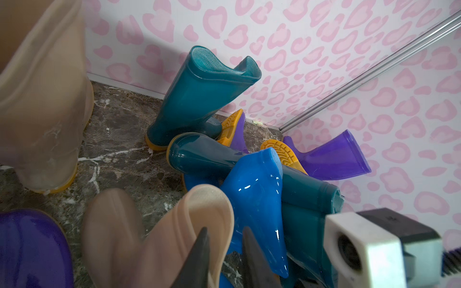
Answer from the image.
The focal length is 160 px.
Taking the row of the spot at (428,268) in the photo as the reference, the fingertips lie above it.
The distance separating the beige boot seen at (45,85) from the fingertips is 159 millimeters.
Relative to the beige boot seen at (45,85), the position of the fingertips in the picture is lower.
